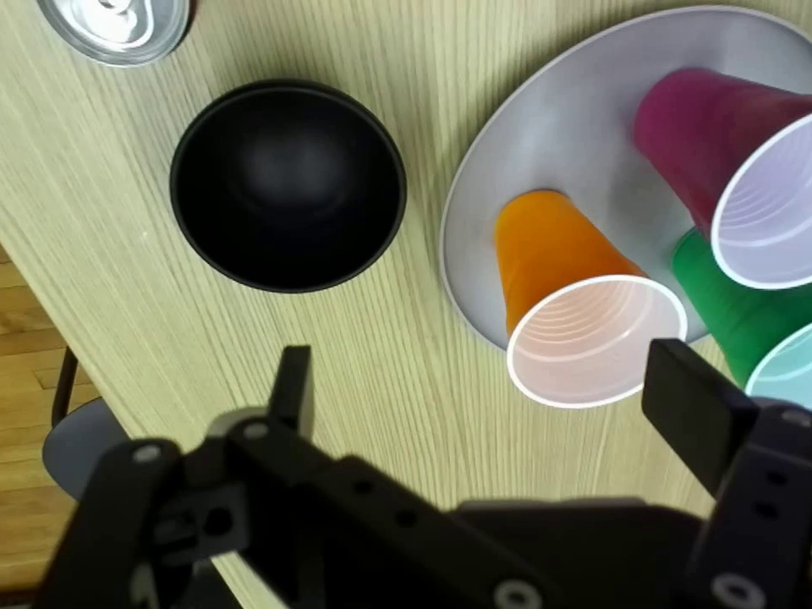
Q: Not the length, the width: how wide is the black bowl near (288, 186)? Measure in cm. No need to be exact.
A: 12
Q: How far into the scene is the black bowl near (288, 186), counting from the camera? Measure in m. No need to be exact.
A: 0.37
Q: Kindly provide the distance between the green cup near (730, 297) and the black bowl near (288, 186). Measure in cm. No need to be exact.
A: 28
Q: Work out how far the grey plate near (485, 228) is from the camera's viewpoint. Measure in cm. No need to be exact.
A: 41
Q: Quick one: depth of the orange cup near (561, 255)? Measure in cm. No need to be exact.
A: 32
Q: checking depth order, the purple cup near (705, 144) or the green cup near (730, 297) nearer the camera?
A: purple cup
